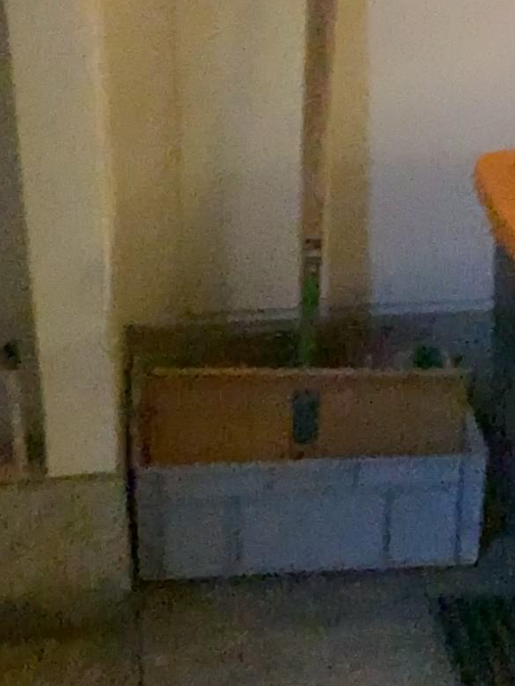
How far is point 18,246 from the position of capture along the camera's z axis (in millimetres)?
2012

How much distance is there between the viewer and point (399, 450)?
2320 millimetres

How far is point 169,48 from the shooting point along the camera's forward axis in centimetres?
236

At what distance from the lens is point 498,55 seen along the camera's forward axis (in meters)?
2.39

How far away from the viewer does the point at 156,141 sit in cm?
244

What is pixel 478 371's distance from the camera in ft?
7.51

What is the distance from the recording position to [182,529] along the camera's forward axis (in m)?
2.33

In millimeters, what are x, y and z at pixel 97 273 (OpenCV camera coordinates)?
(-257, -113, 2240)

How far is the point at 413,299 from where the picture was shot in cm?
257

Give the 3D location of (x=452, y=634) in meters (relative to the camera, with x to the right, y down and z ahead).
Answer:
(0.31, 0.47, 2.26)

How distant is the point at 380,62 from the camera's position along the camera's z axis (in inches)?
93.3
